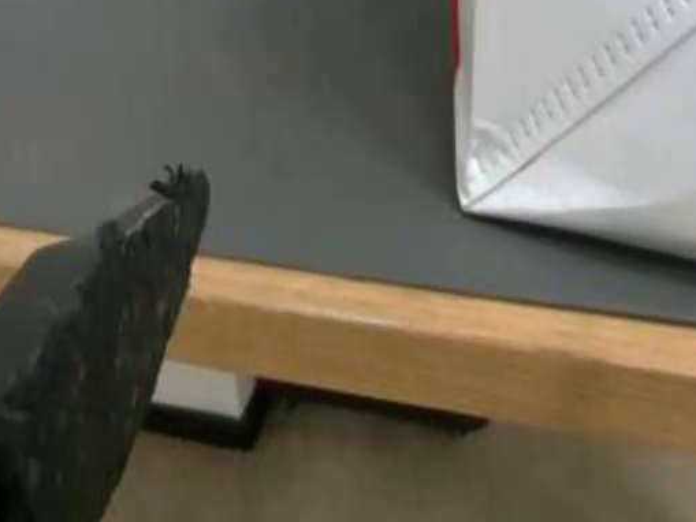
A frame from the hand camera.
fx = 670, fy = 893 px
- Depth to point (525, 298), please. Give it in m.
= 0.241
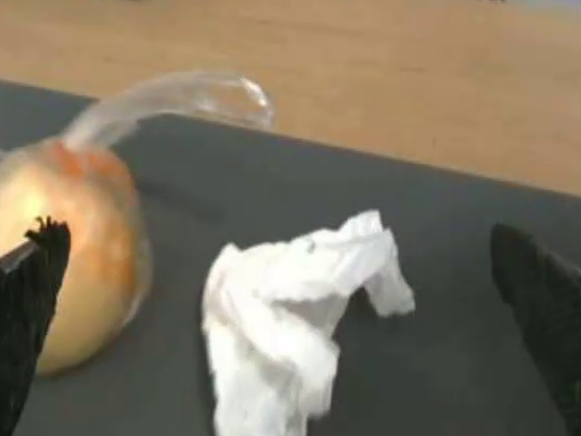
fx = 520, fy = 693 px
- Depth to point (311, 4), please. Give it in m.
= 0.484
